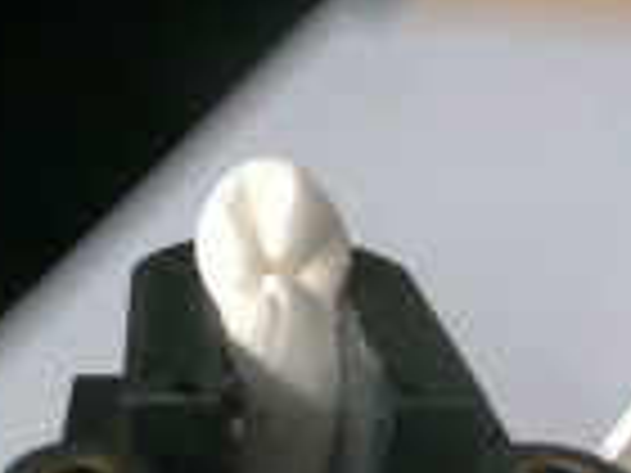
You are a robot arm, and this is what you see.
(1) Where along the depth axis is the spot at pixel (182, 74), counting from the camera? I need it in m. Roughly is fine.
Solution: About 1.10 meters.
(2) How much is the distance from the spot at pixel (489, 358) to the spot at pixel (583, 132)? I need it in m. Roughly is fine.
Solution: About 0.11 meters.
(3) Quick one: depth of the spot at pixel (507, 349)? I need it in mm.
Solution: About 333 millimeters.
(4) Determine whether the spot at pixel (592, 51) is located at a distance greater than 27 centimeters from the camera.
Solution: Yes.
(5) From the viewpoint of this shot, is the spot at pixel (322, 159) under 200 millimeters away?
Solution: No.
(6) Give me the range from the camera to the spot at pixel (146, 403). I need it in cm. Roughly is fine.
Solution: About 8 centimeters.
